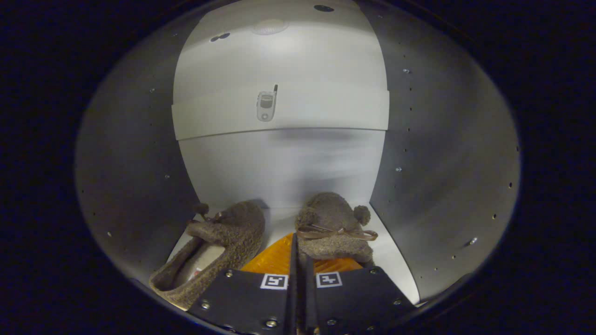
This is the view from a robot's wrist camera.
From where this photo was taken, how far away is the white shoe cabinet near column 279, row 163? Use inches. about 8.9 inches
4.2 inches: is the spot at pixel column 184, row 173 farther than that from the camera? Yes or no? yes
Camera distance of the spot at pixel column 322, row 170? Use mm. about 234 millimeters
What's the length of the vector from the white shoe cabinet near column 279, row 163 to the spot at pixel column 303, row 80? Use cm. about 14.1 centimeters
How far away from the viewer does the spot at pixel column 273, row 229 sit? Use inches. about 8.7 inches
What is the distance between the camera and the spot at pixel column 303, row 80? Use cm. about 16.6 centimeters
